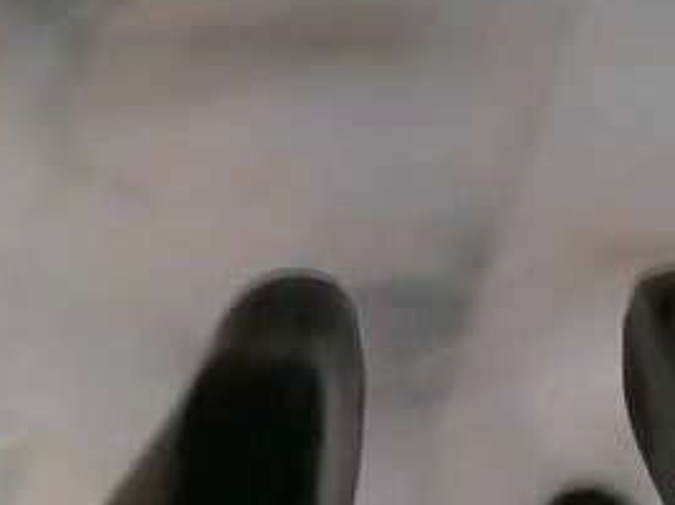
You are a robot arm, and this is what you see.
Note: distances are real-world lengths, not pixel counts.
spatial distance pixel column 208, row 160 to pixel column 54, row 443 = 236 millimeters
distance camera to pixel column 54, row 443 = 736 millimeters
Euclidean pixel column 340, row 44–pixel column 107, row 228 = 224 millimeters
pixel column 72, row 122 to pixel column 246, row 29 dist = 155 millimeters
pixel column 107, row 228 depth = 787 millimeters
